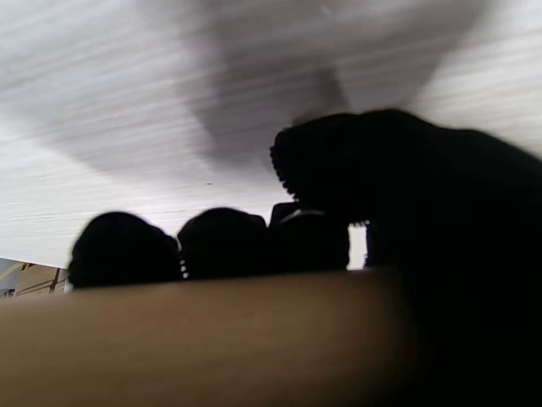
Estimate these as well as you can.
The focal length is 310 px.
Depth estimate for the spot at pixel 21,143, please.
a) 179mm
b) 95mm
b)
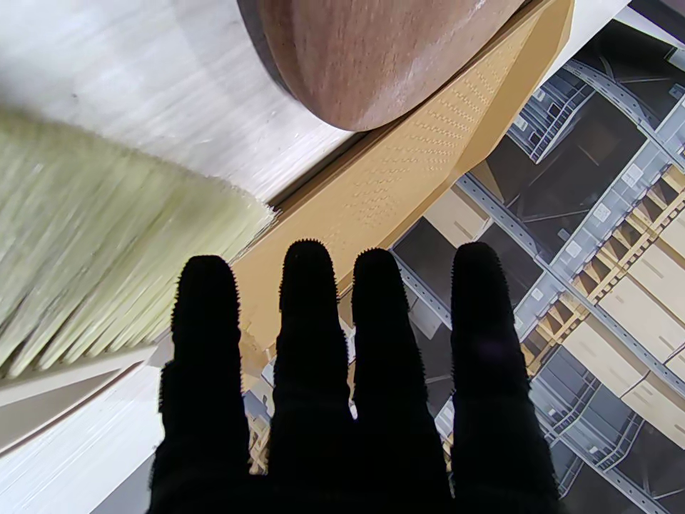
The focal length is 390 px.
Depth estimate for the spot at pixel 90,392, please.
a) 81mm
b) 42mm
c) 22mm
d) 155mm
d)
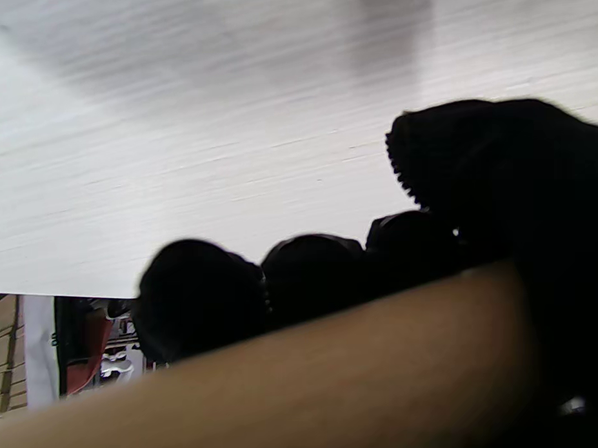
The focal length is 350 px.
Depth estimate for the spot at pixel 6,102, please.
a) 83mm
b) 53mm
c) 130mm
c)
